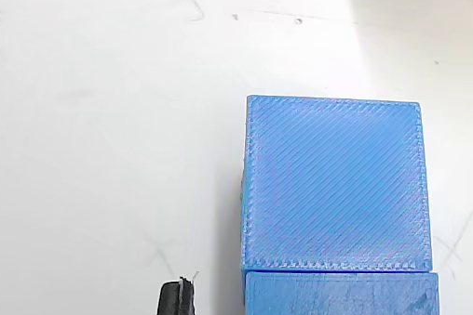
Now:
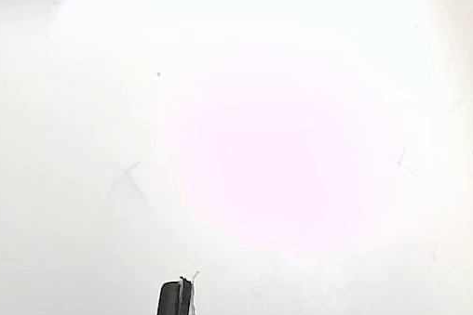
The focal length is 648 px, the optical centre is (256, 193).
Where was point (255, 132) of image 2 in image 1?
out of view
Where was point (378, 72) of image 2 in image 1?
out of view
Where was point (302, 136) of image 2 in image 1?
out of view
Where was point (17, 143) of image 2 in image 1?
out of view
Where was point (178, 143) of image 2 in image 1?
out of view
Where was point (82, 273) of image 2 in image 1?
out of view
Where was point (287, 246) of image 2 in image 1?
out of view
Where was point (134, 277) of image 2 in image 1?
out of view
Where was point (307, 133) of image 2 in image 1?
out of view
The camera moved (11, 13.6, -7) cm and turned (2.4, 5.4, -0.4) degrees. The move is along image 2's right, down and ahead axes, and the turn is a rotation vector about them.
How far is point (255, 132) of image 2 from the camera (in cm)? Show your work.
Match in image 1: out of view, so can't triangulate
Depth by eye ≈ 26.7 cm
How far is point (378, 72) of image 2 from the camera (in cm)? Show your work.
Match in image 1: out of view, so can't triangulate
Depth by eye ≈ 28.8 cm
